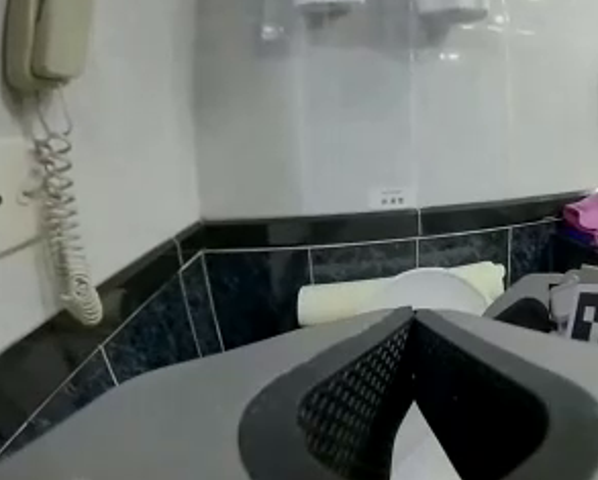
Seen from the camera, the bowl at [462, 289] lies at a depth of 464 mm.
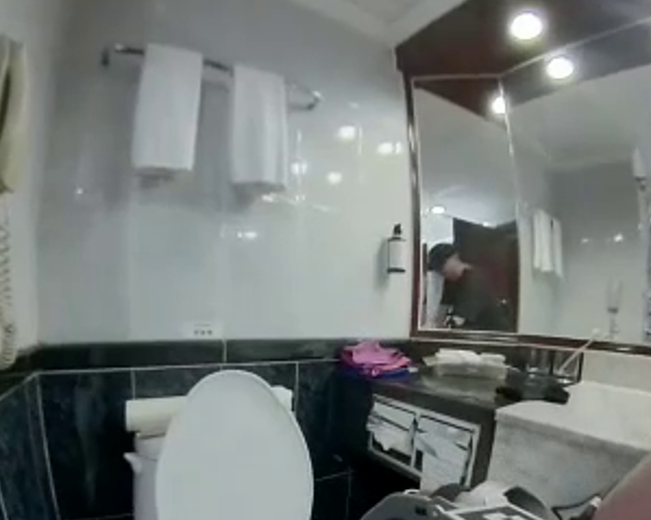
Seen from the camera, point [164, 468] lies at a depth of 474 mm.
